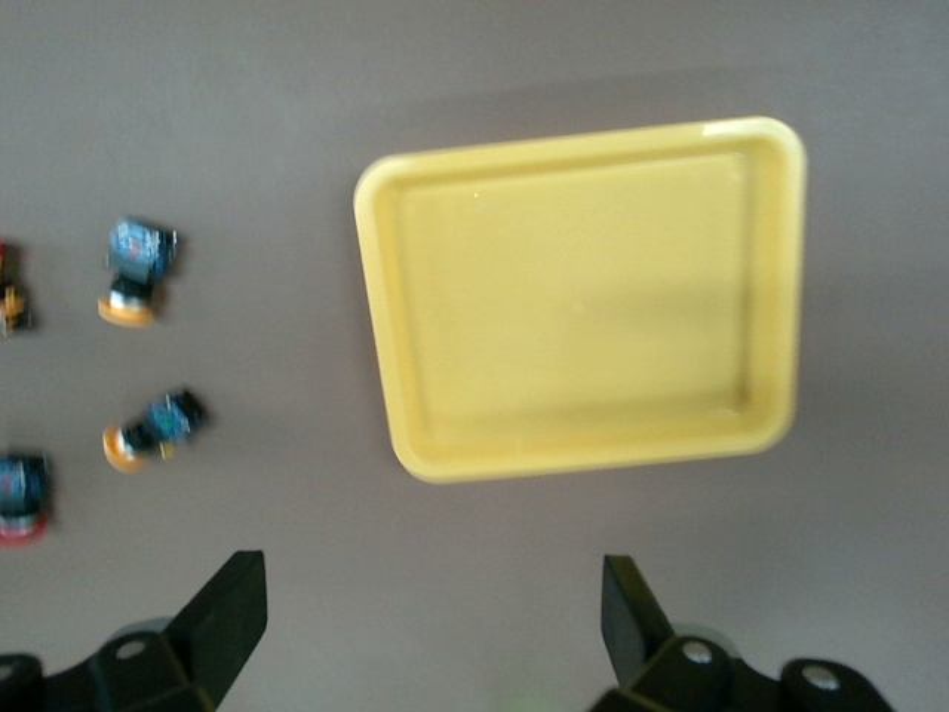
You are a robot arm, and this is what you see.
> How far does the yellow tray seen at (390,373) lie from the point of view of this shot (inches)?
About 18.6 in from the camera.
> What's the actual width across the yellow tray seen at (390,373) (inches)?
It measures about 13.3 in.
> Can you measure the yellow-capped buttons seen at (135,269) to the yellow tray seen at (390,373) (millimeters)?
Approximately 215 mm.
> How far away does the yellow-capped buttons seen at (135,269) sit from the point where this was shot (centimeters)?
I'd say 44.6 cm.
